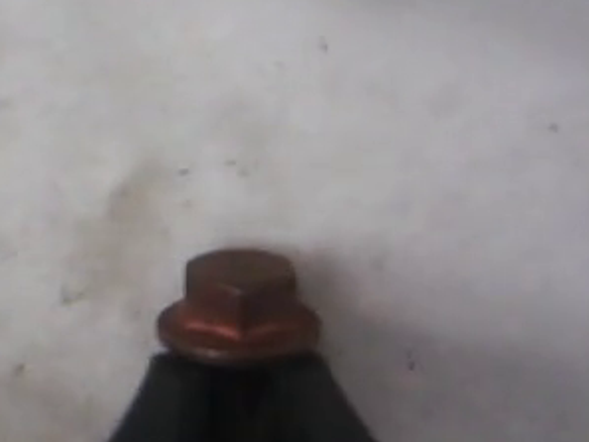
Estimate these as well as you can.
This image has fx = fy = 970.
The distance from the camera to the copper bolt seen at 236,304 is 111 millimetres.
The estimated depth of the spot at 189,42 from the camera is 124 millimetres.
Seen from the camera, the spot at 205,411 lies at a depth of 103 millimetres.
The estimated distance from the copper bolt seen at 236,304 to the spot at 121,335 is 28 millimetres.
